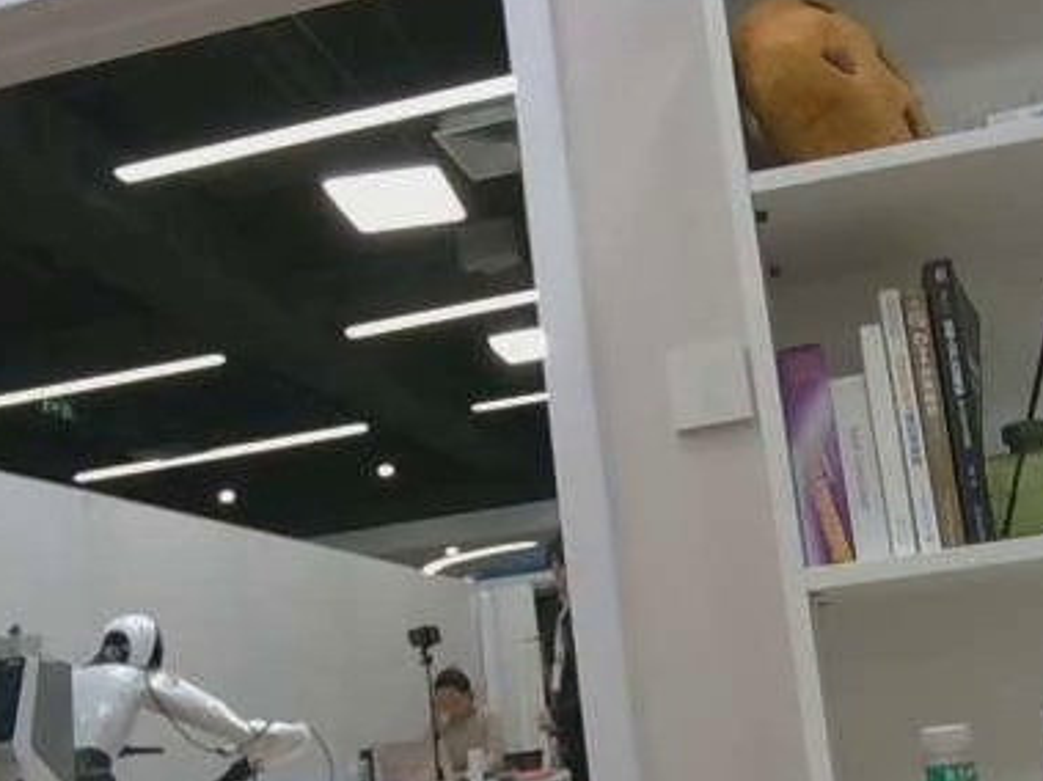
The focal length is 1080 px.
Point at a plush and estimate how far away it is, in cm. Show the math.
Pixel: (824, 94)
Endpoints: (741, 88), (887, 59)
Span in the image = √((887 − 741)² + (88 − 59)²) = 149 px
Real span ≈ 13.7 cm
Distance from the camera = focal length × real span ÷ span in the image = 1080 × 13.7 ÷ 149 = 99.3 cm
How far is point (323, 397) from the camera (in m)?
6.800
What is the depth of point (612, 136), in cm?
121.5
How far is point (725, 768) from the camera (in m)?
1.119
